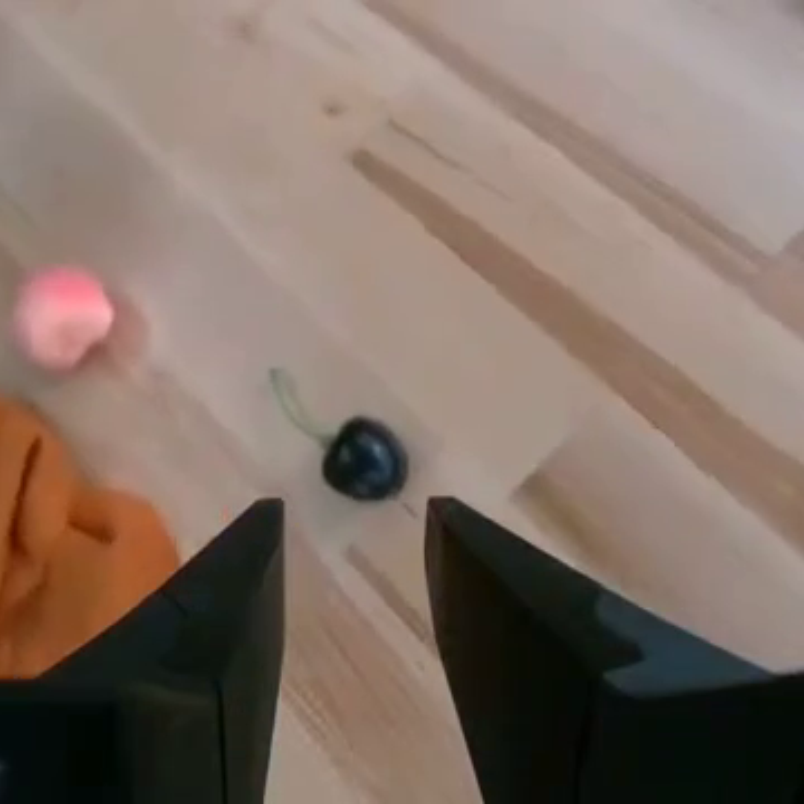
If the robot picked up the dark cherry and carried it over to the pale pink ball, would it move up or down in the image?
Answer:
up
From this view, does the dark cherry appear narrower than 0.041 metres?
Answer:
yes
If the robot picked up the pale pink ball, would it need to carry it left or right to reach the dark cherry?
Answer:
right
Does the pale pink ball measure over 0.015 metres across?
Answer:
yes
